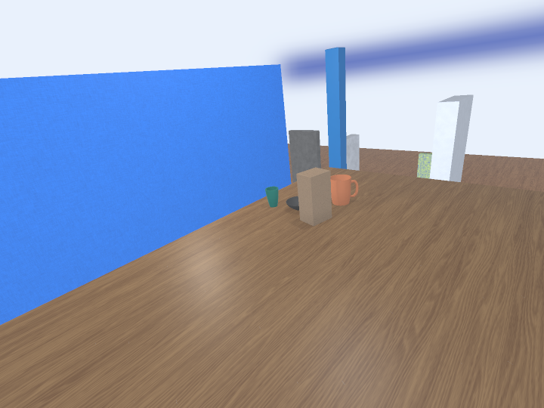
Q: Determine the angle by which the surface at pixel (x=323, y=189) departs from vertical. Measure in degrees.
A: About 0°
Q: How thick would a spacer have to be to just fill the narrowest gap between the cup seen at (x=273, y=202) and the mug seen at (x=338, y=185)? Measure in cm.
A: About 21 cm
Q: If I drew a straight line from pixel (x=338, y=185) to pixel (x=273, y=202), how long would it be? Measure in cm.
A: About 27 cm
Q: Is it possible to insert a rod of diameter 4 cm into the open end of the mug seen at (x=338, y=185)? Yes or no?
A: Yes
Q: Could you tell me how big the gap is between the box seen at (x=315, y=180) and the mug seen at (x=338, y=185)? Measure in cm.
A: About 9 cm
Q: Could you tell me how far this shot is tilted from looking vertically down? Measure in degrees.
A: About 68°
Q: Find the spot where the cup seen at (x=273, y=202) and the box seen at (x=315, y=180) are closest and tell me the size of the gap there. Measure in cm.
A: About 16 cm
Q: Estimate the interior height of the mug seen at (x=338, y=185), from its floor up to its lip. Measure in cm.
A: About 10 cm
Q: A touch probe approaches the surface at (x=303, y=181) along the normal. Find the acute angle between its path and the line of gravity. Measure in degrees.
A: About 90°
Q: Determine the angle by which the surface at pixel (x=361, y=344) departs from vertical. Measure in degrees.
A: About 90°
